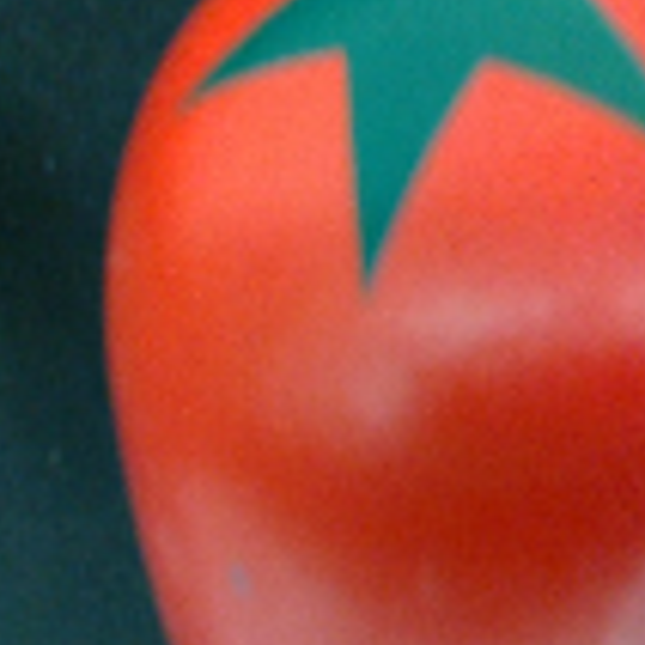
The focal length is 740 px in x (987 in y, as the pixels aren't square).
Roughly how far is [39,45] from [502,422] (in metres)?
0.052

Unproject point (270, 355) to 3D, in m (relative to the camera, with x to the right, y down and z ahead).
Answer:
(-0.003, 0.001, 0.041)

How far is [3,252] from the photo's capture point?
0.253 feet

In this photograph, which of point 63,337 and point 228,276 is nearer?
point 228,276

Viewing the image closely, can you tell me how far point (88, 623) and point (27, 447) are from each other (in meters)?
0.021

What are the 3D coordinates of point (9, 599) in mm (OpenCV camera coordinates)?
(-40, 26, 94)

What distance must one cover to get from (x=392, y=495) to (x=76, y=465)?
5.7 centimetres

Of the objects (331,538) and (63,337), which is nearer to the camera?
(331,538)

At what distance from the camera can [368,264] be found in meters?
0.040

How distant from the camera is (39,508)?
8.9cm

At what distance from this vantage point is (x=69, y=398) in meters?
0.084

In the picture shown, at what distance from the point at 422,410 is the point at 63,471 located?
6.0cm

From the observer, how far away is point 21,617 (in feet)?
0.313

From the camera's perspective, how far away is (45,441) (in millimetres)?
86

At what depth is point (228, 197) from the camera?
0.141 ft

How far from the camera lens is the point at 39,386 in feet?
0.272

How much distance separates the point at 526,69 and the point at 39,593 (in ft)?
0.259

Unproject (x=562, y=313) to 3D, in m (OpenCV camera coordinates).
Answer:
(0.013, 0.000, 0.039)

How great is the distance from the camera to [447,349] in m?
0.040

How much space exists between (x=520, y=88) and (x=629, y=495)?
18 mm

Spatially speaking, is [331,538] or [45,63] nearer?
[331,538]
